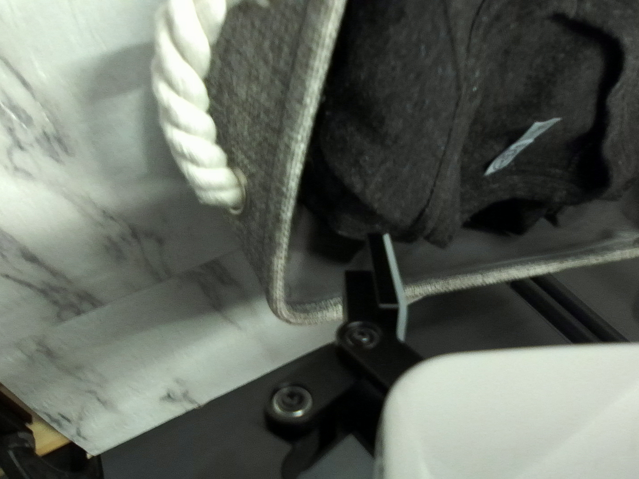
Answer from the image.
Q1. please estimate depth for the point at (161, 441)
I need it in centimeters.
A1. 41.6

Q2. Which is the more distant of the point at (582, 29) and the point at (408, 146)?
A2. point at (582, 29)

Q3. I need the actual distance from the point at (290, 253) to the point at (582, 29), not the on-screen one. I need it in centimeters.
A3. 18.1

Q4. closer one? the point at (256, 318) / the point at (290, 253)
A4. point at (290, 253)

